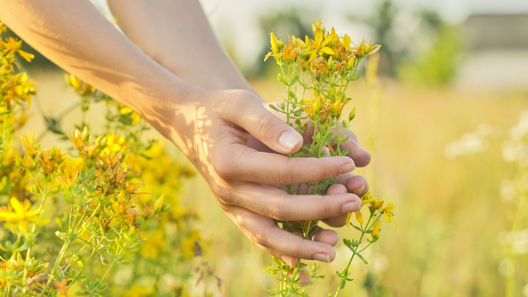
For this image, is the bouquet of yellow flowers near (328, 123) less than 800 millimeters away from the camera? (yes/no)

yes

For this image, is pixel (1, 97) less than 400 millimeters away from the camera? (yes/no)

no

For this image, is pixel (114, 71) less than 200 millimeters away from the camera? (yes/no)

no

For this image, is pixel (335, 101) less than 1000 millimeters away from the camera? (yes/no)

yes

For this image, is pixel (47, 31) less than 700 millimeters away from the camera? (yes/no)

yes

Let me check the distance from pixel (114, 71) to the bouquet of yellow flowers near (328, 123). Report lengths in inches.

Somewhere around 8.5 inches.

